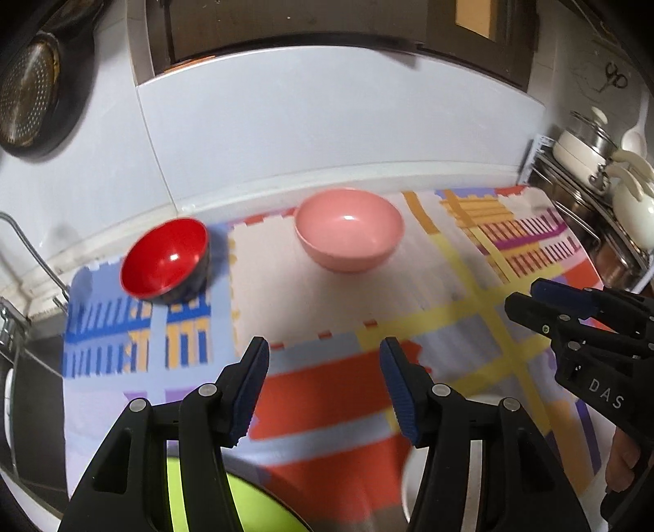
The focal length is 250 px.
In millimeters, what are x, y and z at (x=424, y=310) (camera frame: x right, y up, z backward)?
(109, -35, -255)

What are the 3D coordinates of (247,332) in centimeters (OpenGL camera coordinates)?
(-7.8, -5.5, -24.2)

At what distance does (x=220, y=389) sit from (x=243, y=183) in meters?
0.303

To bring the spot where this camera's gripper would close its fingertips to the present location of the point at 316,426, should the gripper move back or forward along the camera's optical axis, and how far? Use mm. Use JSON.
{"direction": "forward", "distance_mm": 55}

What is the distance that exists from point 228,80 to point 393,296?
1.021 feet

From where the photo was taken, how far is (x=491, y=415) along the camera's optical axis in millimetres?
61

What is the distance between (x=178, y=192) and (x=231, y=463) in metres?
0.328

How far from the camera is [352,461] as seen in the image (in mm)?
165

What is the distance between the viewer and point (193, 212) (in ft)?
1.017

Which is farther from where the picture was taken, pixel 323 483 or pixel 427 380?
pixel 323 483

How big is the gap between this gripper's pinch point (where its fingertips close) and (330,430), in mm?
106

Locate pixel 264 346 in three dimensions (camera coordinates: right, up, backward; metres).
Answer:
(-0.026, -0.029, -0.104)

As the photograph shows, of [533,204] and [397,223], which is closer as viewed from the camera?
[397,223]

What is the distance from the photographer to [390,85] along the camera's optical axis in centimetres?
25.3

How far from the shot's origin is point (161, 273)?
0.265m

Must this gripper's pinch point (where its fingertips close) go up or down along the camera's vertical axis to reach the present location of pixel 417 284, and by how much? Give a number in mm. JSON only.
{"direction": "up", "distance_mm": 27}

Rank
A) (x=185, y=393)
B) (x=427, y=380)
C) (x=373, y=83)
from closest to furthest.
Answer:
(x=427, y=380)
(x=185, y=393)
(x=373, y=83)

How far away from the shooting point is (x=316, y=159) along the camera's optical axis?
1.054 feet

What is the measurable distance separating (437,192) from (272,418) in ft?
1.336

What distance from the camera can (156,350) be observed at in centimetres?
22.3

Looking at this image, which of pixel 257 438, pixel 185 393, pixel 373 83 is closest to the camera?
pixel 257 438

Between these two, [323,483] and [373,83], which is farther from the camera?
[373,83]

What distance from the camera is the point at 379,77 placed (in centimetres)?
24.0

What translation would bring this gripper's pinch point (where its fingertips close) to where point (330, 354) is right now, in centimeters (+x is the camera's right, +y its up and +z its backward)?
(0.6, -3.6, -9.7)

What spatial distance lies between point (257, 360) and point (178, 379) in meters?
0.177

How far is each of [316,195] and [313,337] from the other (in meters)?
0.170

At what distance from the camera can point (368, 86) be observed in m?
0.250
